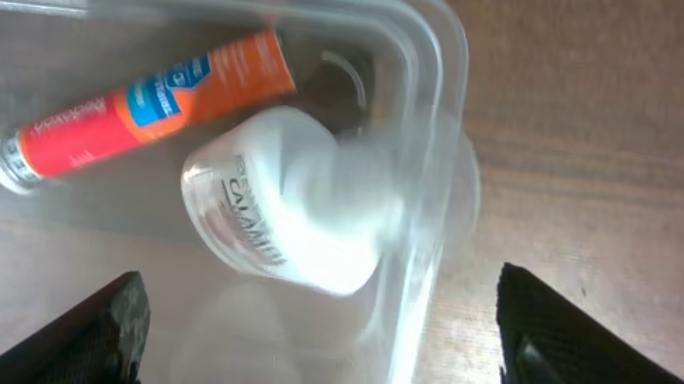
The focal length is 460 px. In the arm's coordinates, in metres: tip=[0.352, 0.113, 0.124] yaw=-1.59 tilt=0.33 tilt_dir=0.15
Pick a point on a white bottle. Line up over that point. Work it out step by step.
White bottle: pixel (295, 201)
Spot straight below the gripper: (316, 207)
Gap right in the image ≈ -0.008 m
Gap up in the image ≈ 0.003 m
Image right, in the arm's axes = (cos(yaw), sin(yaw)) = (cos(-1.59), sin(-1.59)) = (-0.019, -1.000)
Image up, in the arm's axes = (-sin(yaw), cos(yaw)) = (1.000, -0.019)
Move = gap right × image right + gap up × image up = -0.008 × (-0.019, -1.000) + 0.003 × (1.000, -0.019) = (0.003, 0.008) m
New position = tip + move = (0.352, 0.113) + (0.003, 0.008) = (0.355, 0.121) m
Length of the move = √(0.003² + 0.008²) = 0.009 m
Already lined up (within 0.02 m)? 0.009 < 0.02, so yes
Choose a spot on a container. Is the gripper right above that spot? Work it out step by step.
Container: pixel (14, 23)
Spot straight below the gripper: (316, 207)
Gap right in the image ≈ -0.156 m
Gap up in the image ≈ 0.075 m
Image right, in the arm's axes = (cos(yaw), sin(yaw)) = (cos(-1.59), sin(-1.59)) = (-0.019, -1.000)
Image up, in the arm's axes = (-sin(yaw), cos(yaw)) = (1.000, -0.019)
Move = gap right × image right + gap up × image up = -0.156 × (-0.019, -1.000) + 0.075 × (1.000, -0.019) = (0.078, 0.155) m
New position = tip + move = (0.352, 0.113) + (0.078, 0.155) = (0.430, 0.268) m
Length of the move = √(0.078² + 0.155²) = 0.174 m
Lined up (within 0.02 m)? 0.174 ≥ 0.02, so no
